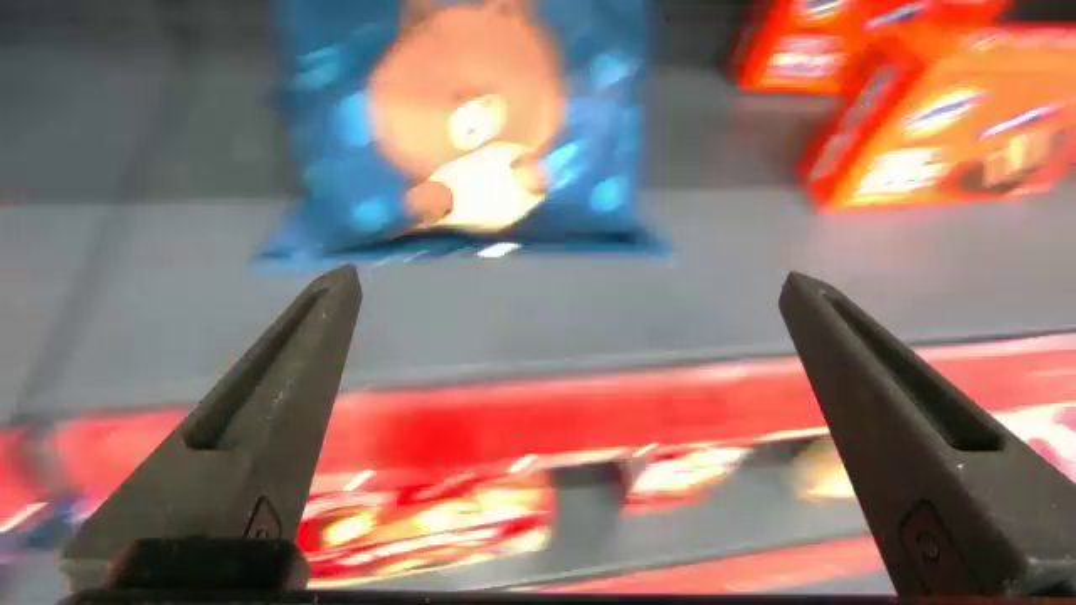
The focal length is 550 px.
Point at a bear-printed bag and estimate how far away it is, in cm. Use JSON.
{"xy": [464, 99], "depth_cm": 24.1}
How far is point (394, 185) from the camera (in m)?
0.247
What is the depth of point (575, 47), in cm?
25.4
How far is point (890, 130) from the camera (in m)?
0.307
